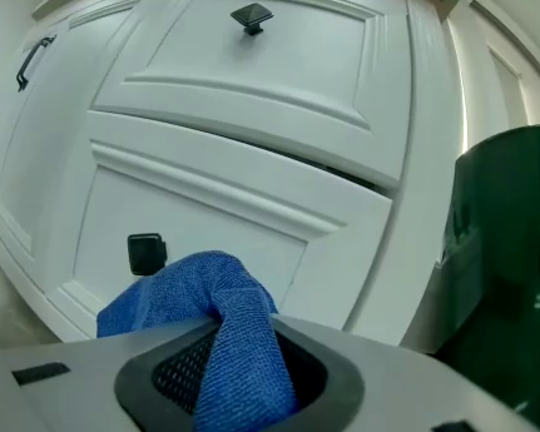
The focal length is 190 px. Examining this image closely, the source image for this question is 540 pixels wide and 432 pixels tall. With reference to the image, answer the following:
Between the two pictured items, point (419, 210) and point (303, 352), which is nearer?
point (303, 352)

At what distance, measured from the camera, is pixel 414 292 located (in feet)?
0.402

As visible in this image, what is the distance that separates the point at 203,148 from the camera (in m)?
0.124

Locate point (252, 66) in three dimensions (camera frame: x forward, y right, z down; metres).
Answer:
(0.134, -0.011, -0.125)

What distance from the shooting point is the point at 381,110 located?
5.06 inches

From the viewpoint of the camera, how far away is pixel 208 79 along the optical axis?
0.420 feet

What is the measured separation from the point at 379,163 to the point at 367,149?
0.013 m

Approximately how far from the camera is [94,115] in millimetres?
124

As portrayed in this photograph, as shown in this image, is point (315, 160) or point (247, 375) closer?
point (247, 375)

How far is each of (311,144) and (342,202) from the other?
0.146 feet

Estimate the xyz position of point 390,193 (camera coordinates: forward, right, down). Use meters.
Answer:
(0.129, 0.089, -0.017)

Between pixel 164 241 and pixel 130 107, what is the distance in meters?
0.123

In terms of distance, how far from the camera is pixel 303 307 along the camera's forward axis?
0.125 metres

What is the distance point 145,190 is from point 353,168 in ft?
0.511

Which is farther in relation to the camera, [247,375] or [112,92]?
[112,92]

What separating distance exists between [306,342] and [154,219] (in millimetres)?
128

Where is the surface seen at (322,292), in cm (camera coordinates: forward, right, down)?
(12.5, 3.7, 5.2)

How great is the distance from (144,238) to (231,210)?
63 millimetres

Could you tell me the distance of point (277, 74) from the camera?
0.133 metres

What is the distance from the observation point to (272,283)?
12.6 centimetres

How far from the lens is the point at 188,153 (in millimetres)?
123
